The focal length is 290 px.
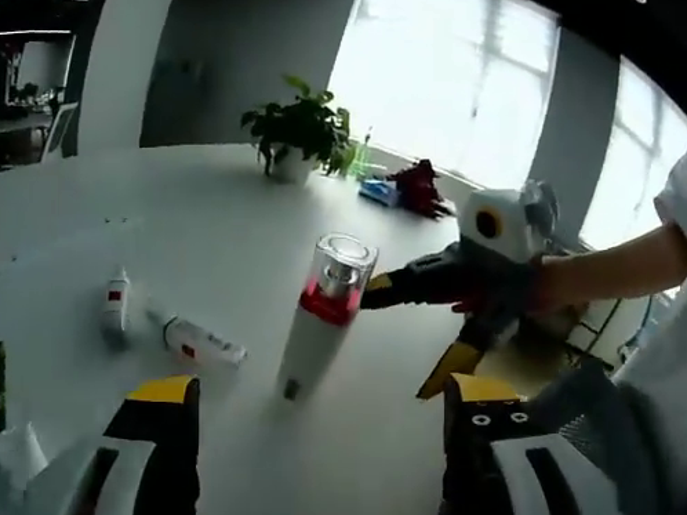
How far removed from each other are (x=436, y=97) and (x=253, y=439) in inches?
97.73

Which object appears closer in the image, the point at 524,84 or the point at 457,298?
the point at 457,298

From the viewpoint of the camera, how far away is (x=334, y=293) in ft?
0.624

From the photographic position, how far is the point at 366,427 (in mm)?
250

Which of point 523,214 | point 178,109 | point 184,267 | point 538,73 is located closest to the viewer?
point 523,214

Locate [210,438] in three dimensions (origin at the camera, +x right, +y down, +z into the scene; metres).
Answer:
(-0.106, 0.150, 0.188)

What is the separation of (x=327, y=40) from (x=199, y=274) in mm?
2546

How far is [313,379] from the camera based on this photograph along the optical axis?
223 mm

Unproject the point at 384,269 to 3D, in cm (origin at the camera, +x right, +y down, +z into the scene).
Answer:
(8.1, 2.5, 57.6)

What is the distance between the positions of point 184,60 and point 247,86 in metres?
1.078

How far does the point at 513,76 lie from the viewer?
1739 millimetres

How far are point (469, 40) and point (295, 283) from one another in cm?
250.8

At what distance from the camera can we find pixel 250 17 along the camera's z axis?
2100 mm

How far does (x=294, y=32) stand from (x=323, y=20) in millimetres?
300

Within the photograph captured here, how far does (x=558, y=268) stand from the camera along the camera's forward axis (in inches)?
9.46

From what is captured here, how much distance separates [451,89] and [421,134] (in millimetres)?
483

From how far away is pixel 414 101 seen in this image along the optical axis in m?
2.107

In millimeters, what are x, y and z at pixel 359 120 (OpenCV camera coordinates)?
(150, -1165, 2311)

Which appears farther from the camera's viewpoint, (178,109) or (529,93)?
(178,109)

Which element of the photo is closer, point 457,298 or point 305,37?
point 457,298

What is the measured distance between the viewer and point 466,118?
201.6 centimetres

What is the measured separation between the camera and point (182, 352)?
0.816ft

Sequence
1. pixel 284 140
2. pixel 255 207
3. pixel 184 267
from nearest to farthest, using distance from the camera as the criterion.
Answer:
pixel 184 267
pixel 255 207
pixel 284 140
